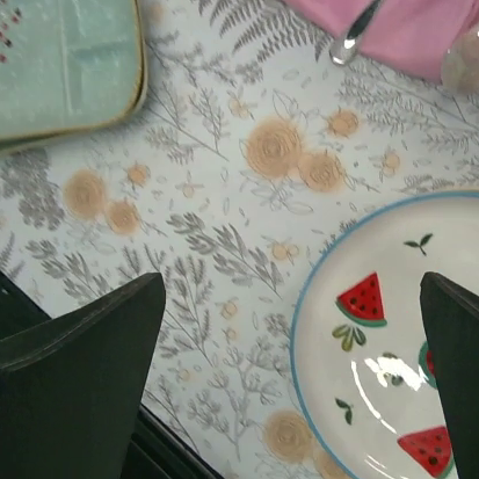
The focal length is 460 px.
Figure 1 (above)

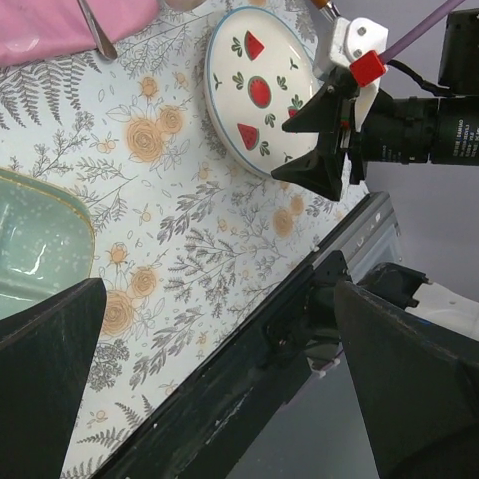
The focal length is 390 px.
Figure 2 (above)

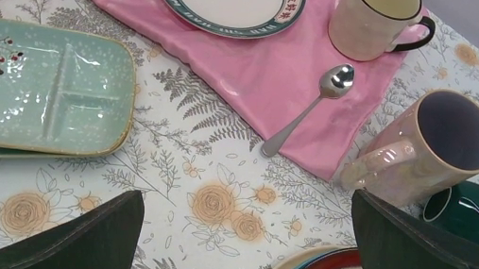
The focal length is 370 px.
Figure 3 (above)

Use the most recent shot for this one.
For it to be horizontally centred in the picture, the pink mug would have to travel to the left.
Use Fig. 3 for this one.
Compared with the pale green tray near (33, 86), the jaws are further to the right in the image.
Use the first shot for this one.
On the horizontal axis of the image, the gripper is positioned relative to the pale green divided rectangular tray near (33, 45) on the right.
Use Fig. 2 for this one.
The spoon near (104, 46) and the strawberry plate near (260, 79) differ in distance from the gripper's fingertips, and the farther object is the strawberry plate.
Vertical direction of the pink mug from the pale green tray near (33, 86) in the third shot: down
